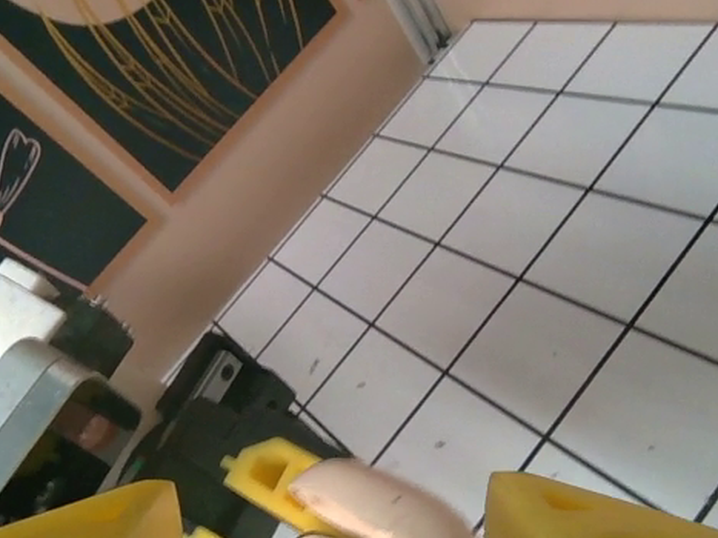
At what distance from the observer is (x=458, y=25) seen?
82.2cm

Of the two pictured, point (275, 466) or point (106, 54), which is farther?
point (106, 54)

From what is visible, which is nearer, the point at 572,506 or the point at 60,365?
the point at 572,506

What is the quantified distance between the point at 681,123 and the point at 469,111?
0.22m

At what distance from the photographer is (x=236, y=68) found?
71.3 cm

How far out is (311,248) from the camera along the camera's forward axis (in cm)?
69.2

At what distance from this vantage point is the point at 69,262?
2.189 ft

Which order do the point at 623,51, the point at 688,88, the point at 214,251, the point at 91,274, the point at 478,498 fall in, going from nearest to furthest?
the point at 478,498 → the point at 688,88 → the point at 623,51 → the point at 91,274 → the point at 214,251

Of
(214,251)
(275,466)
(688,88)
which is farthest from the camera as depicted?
(214,251)

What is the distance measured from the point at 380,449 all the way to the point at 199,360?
0.31 m

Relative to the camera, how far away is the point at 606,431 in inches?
16.04

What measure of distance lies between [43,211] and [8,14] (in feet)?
0.64

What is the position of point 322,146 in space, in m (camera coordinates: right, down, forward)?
(-0.050, -0.162, 0.811)

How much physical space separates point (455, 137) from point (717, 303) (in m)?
0.33

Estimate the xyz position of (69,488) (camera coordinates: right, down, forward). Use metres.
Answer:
(-0.073, 0.056, 0.147)

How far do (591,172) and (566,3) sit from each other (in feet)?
0.78

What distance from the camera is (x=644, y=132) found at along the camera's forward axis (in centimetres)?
53.8

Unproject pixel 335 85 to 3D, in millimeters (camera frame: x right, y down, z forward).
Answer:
(-31, -240, 798)

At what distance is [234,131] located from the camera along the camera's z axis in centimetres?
73.5

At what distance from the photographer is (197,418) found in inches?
7.49

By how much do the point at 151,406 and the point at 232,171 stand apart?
1.910 ft

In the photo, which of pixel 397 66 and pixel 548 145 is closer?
pixel 548 145

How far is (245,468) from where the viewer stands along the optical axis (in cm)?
17.7
